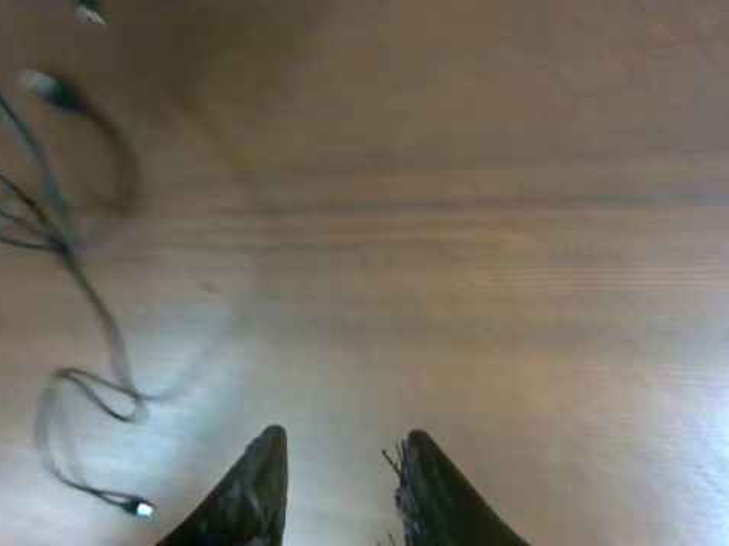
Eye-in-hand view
What's the depth to the spot at (x=47, y=217) in cm? Round it. Just the number. Answer: 36
Given the spot at (x=415, y=317) and the spot at (x=46, y=97), return the one closer to the camera. Answer: spot at (x=415, y=317)
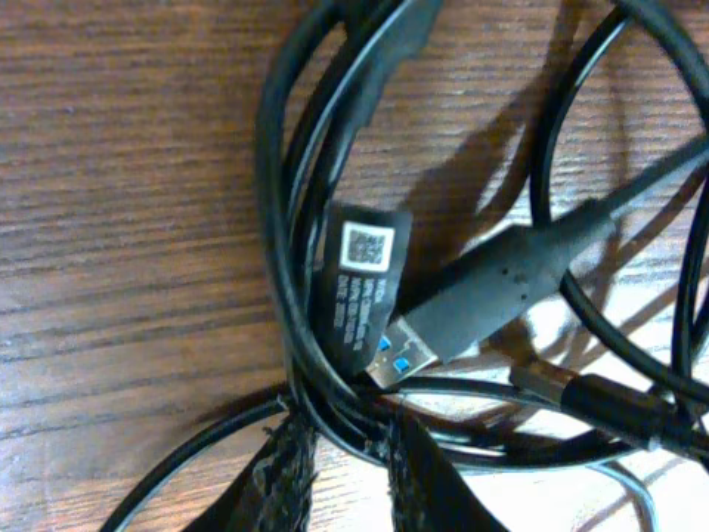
What's the depth to the spot at (x=584, y=237) in cm? Round it. Just the number. Answer: 9
Given the spot at (x=665, y=22) and the spot at (x=226, y=507), return the one closer to the camera. Answer: spot at (x=226, y=507)
